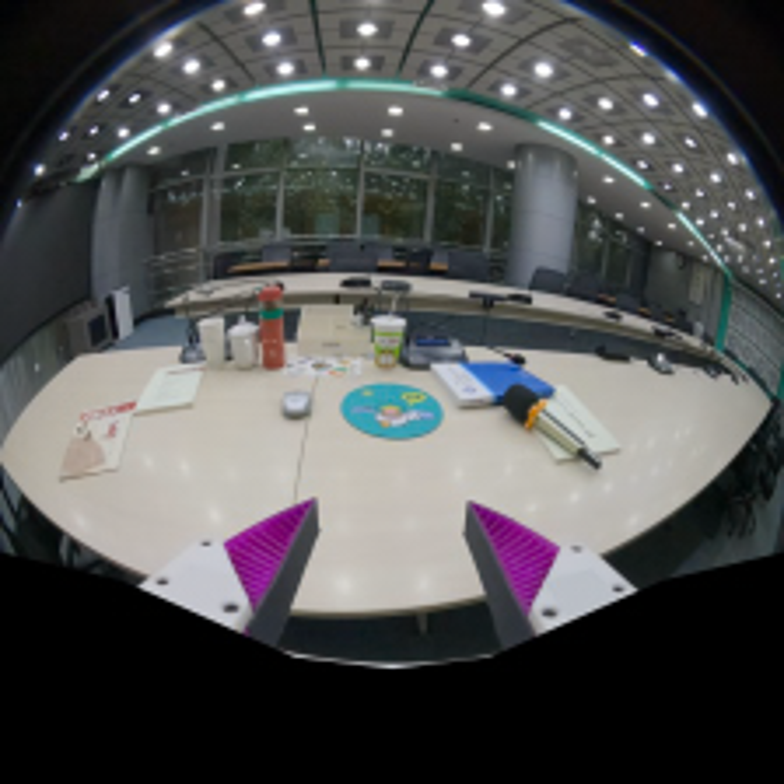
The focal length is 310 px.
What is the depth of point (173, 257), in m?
3.987
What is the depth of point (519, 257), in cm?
393.3
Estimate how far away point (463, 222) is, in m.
5.177
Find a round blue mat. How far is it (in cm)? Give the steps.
Location: (393, 411)
Endpoints: (341, 411), (442, 411)
Size in pixels = 442 - 341 = 101 px
Physical size ≈ 22.0 cm
Distance from the camera = focal length × physical size / size in pixels = 310 × 22.0 / 101 = 67.5 cm
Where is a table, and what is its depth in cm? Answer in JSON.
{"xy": [211, 474], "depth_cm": 43.2}
